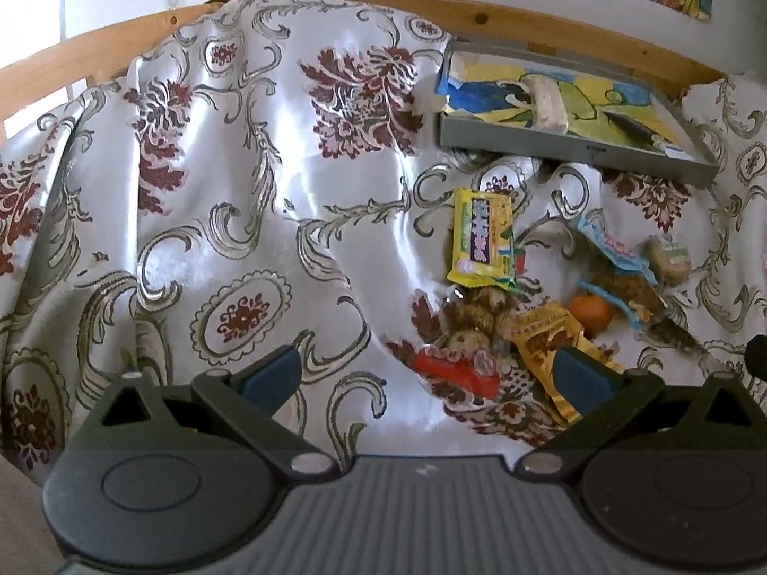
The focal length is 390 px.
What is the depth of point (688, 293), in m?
0.330
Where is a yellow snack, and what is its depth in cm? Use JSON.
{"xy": [481, 257], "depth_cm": 31.6}
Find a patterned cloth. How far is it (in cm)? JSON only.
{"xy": [245, 195], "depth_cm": 30.0}
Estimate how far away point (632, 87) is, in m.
0.555
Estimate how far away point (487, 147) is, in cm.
40.5
